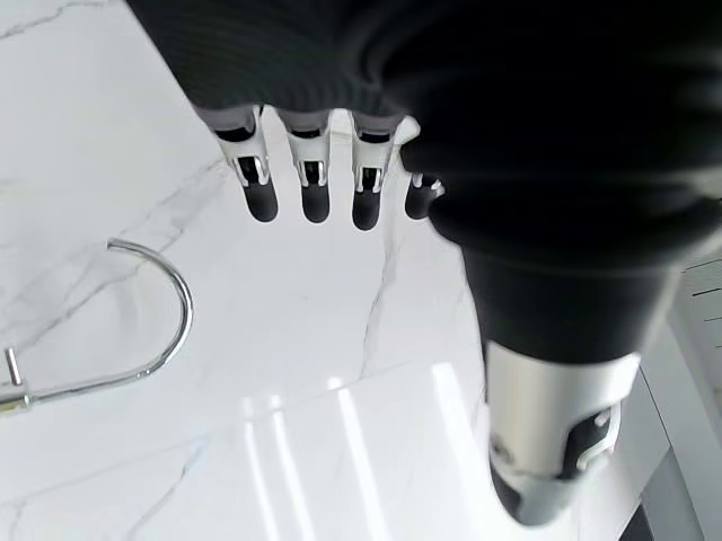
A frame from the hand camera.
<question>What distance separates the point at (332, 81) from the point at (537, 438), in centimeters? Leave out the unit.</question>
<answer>8.4</answer>
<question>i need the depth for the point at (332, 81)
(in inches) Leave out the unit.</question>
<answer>2.9</answer>
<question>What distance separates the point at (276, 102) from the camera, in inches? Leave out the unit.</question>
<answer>3.3</answer>
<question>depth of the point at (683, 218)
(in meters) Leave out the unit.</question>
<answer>0.050</answer>
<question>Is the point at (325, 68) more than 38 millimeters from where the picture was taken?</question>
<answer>Yes.</answer>
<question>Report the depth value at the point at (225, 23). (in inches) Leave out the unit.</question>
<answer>2.6</answer>
